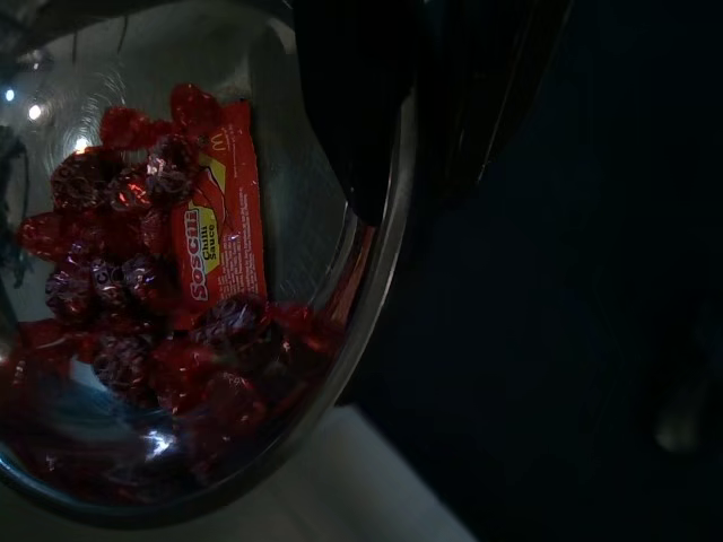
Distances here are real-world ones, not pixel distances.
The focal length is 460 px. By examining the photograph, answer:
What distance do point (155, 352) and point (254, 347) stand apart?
0.038m

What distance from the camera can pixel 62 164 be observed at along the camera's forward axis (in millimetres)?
153

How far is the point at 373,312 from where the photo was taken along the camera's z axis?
0.076m

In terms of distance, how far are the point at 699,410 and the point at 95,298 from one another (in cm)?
17.4

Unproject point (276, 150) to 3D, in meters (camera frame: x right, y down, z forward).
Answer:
(-0.025, -0.033, 0.133)

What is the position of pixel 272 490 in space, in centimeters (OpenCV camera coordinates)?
(-2.5, 6.3, 12.8)

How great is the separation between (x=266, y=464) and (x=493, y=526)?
6.3 centimetres

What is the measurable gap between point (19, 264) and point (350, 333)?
14.3cm

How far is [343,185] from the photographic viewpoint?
0.229 feet

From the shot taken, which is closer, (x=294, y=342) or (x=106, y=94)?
(x=294, y=342)

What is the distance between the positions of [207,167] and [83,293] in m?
0.060

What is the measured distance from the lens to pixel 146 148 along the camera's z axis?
5.85 inches

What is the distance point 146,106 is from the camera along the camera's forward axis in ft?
0.495

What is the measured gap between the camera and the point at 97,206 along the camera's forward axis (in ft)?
0.489

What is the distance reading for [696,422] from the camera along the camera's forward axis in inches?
4.55

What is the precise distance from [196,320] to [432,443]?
0.076 metres

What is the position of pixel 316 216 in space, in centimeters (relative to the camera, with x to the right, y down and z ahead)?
(-1.2, -1.3, 12.1)

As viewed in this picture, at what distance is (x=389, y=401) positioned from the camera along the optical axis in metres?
0.117

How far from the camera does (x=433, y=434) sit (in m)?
0.116
